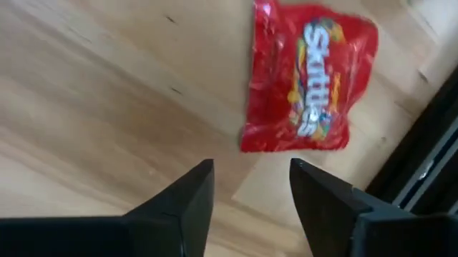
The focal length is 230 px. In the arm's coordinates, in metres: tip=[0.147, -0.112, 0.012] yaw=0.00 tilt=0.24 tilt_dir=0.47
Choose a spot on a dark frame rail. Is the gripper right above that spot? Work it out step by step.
Dark frame rail: pixel (429, 171)
Where the gripper would land: (243, 150)
Gap right in the image: about 0.127 m
Gap up in the image: about -0.021 m
Image right, in the arm's axes = (cos(yaw), sin(yaw)) = (cos(0.00), sin(0.00)) = (1.000, 0.000)
Image up, in the arm's axes = (-sin(yaw), cos(yaw)) = (0.000, 1.000)
Move = gap right * image right + gap up * image up = 0.127 * (1.000, 0.000) + (-0.021) * (0.000, 1.000) = (0.127, -0.021) m
Target = tip + move = (0.147, -0.112) + (0.127, -0.021) = (0.274, -0.133) m
Distance to move = sqrt(0.127^2 + (-0.021)^2) = 0.129 m
Lined up (within 0.02 m)? 0.129 >= 0.02, so no
